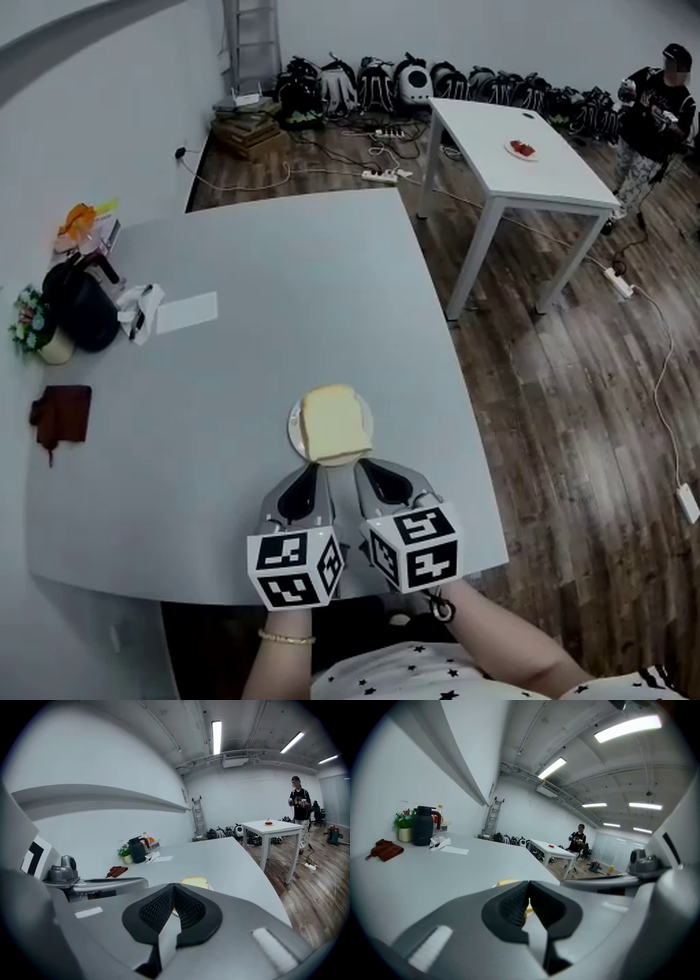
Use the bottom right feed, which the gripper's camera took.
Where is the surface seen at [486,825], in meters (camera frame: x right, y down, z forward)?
(-1.544, -0.561, 2.964)

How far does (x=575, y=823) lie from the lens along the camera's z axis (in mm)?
4557

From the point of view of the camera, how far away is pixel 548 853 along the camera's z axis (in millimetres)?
1016

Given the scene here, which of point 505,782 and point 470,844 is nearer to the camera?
point 470,844

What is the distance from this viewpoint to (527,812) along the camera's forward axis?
352.2 cm

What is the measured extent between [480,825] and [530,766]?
273.6 centimetres

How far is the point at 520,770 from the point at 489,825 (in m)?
2.413

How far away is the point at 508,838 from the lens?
304.0 centimetres

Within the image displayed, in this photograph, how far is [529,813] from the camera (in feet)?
11.661

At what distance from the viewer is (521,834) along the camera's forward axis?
3.587 meters

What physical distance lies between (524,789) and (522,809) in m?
0.916

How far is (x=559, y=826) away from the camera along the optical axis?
4199mm

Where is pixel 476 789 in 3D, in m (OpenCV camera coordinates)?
(-0.921, -0.935, 1.263)

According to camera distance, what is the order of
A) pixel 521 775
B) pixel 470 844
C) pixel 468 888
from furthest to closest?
pixel 521 775
pixel 470 844
pixel 468 888

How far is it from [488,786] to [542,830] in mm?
2923

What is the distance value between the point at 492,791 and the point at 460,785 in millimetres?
1997

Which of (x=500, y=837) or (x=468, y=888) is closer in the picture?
(x=468, y=888)

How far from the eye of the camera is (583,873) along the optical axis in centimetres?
246.6

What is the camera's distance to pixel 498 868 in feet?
1.199

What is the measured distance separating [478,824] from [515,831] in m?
1.520

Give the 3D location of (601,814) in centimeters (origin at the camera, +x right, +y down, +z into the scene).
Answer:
(520.2, -173.2, 441.8)

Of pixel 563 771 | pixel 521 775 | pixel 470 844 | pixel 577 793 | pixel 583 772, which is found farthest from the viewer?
pixel 577 793

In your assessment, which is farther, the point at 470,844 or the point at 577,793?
the point at 577,793
